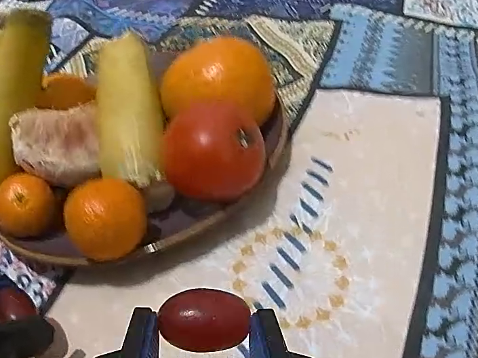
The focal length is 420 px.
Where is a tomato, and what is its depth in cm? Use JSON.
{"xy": [213, 152], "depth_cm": 17.8}
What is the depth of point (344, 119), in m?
0.245
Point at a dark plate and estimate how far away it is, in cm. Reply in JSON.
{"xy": [212, 227], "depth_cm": 21.0}
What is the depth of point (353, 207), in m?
0.202
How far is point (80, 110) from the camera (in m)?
0.239
